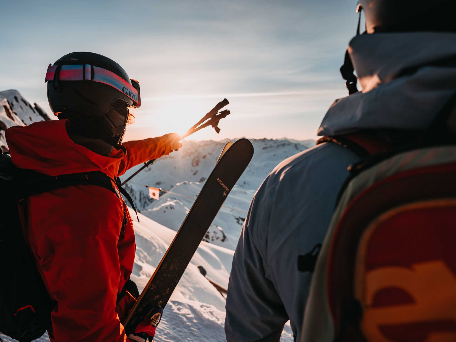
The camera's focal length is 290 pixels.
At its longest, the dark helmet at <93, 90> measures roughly 31.9 centimeters.
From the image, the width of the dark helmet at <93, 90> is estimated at 19.7 centimeters.
